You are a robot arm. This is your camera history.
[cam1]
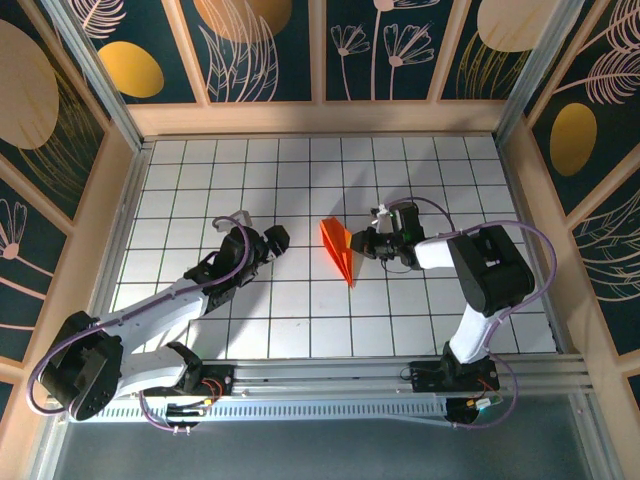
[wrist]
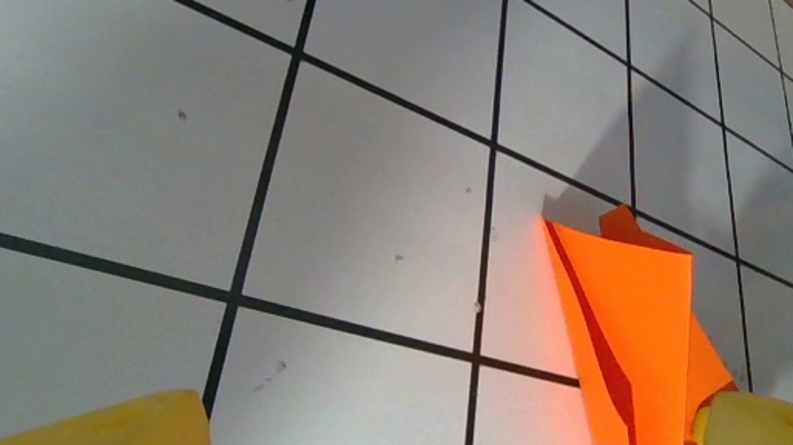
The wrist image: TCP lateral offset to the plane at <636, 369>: 7 cm to the right.
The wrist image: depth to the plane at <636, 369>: 24 cm.
